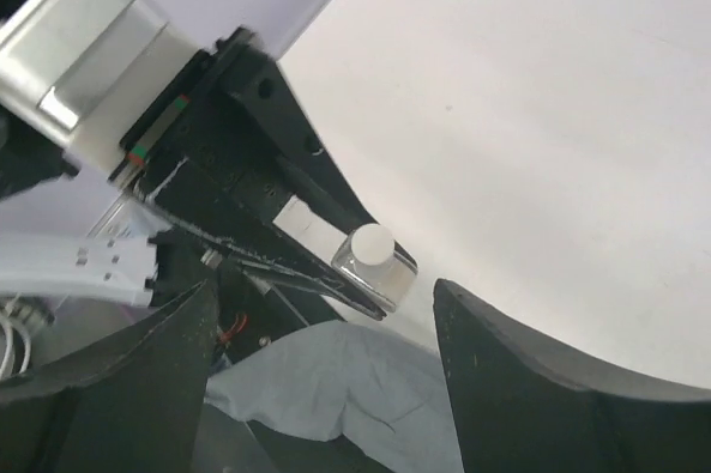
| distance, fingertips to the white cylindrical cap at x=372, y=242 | 6 centimetres |
